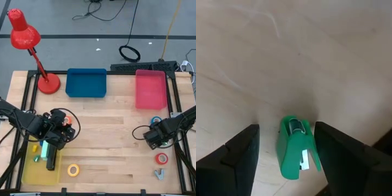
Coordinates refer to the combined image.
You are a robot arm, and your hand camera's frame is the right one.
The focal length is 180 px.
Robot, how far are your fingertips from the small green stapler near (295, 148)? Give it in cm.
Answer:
Something like 1.8 centimeters.
